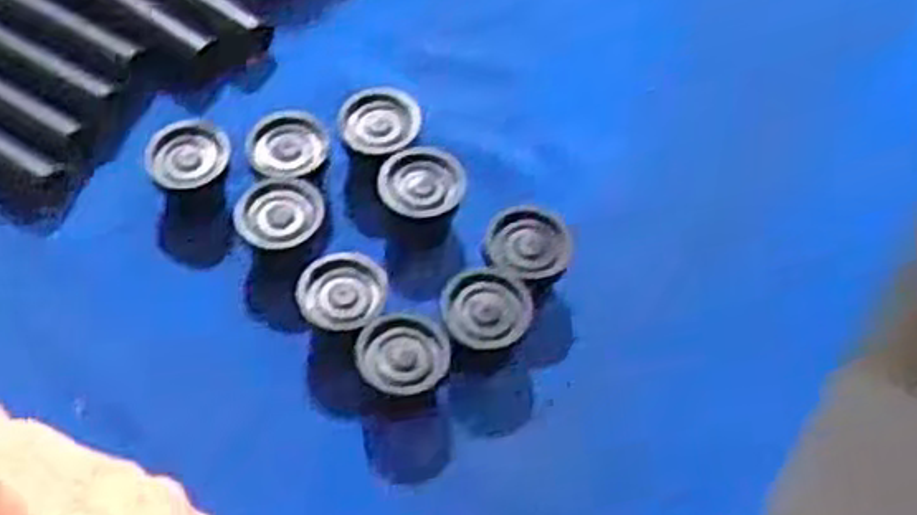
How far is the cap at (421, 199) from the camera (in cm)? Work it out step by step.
Edges: (421, 146), (421, 241)
True size ≈ 4.2 cm
Apparent size = 241 − 146 = 95 px
Focal length ≈ 1140 px
Depth = focal length × true size ÷ apparent size = 1140 × 4.2 ÷ 95 = 50.4 cm
